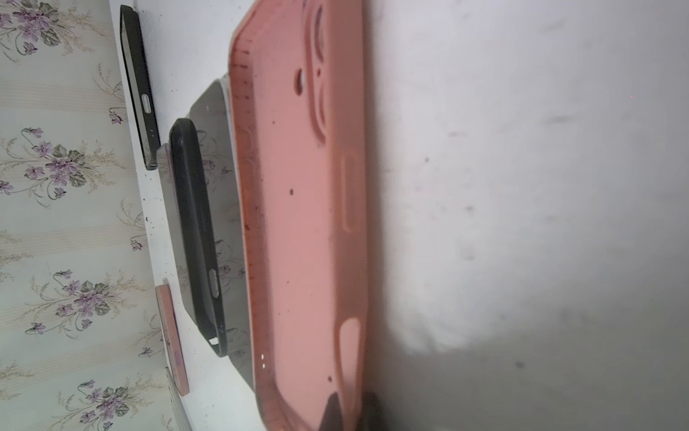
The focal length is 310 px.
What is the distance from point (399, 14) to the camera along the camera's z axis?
0.225 feet

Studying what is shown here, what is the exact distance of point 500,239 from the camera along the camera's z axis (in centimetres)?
5.7

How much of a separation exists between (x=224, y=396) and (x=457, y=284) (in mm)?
262

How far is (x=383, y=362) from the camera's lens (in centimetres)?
8.8

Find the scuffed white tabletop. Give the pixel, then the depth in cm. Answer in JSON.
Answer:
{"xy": [569, 200], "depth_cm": 4.8}

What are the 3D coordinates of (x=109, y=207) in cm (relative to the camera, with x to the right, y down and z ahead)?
(-45.1, -1.3, 60.0)

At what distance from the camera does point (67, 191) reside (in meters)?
0.564

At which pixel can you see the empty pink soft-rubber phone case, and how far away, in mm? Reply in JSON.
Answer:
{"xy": [299, 228], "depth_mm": 107}

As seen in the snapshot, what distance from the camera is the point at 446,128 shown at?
6.2 cm

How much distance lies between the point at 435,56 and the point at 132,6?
426 millimetres

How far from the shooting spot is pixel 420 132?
0.221 feet

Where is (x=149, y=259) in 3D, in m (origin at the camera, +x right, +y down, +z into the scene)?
(-0.404, 0.086, 0.642)

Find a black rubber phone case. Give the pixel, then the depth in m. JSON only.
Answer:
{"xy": [195, 228], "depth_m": 0.200}

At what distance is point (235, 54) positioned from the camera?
4.95 inches

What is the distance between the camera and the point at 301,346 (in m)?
0.116

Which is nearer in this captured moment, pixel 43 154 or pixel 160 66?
pixel 160 66

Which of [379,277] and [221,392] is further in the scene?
[221,392]

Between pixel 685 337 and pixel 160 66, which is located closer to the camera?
pixel 685 337

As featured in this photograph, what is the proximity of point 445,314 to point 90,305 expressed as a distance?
2.437 ft

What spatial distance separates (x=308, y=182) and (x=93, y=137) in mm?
670
